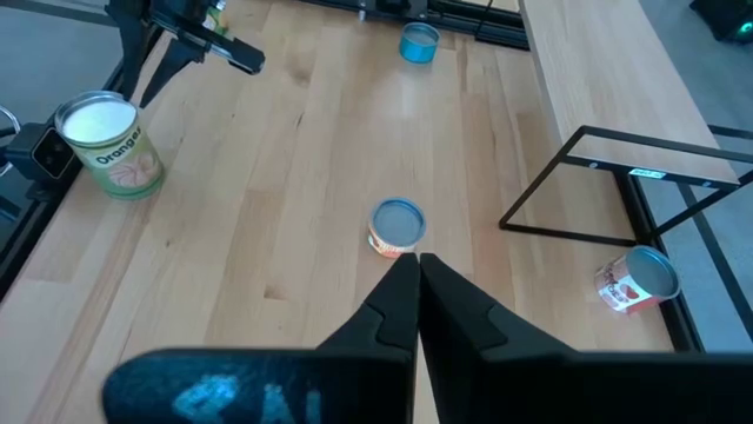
**Question:** If objects in the photo were listed from top to bottom, which of the pink-labelled can located at (x=637, y=280) or the green can located at (x=98, y=125) would come later?
**Answer:** the pink-labelled can

**Question:** After swapping the green can located at (x=98, y=125) with the pink-labelled can located at (x=637, y=280), is the green can located at (x=98, y=125) on the left or right side of the pink-labelled can located at (x=637, y=280), as seen by the camera?
**Answer:** right

**Question:** If the wrist camera were rolled a full turn about its viewing axis before the shot, which side of the pink-labelled can located at (x=637, y=280) would the green can located at (x=98, y=125) appear on, right or left?
**Answer:** left

**Question:** Suppose the picture is drawn on a screen starting at its bottom row. Which shows up first, the green can located at (x=98, y=125) or the pink-labelled can located at (x=637, y=280)?
**Answer:** the pink-labelled can

